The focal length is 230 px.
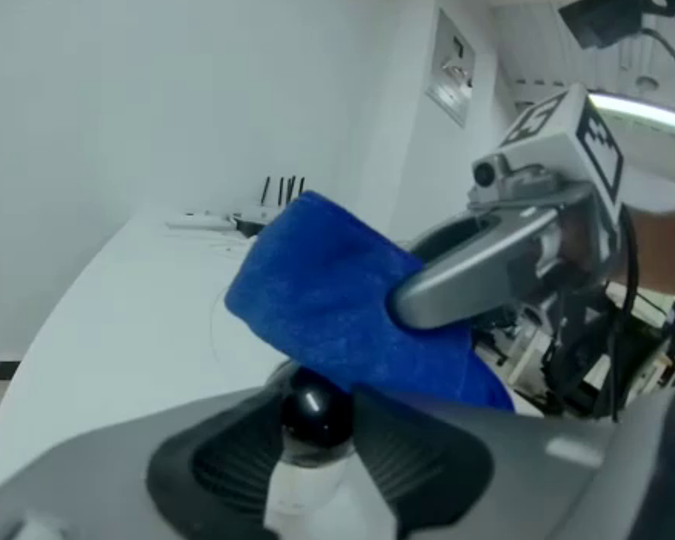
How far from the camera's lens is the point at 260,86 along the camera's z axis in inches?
29.04

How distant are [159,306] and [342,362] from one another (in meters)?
0.322

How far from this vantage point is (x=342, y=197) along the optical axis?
120.0 centimetres

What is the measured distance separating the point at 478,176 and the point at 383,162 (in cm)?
110.3

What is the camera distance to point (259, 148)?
0.846m

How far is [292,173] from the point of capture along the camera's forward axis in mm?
981

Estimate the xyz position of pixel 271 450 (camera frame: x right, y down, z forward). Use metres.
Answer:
(-0.030, 0.087, 0.091)

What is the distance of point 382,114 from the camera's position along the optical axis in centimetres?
111.0

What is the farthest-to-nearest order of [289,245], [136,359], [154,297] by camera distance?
[154,297], [136,359], [289,245]

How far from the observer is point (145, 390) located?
0.527 feet

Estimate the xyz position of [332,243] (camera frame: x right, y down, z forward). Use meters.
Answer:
(-0.002, -0.010, 0.090)

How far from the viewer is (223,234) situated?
67.9 cm

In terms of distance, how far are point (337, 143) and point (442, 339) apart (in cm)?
114.6

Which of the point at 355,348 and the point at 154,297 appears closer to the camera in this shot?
the point at 355,348

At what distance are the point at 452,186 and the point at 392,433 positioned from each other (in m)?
1.615

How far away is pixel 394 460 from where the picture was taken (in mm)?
77

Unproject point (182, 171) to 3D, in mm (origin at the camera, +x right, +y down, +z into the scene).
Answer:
(-563, -372, 702)

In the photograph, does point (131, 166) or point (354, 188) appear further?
point (354, 188)

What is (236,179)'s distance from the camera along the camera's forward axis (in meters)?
0.841

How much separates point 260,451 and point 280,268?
0.081 meters

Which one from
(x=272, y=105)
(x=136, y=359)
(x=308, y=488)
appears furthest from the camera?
(x=272, y=105)

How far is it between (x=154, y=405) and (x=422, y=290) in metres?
0.236
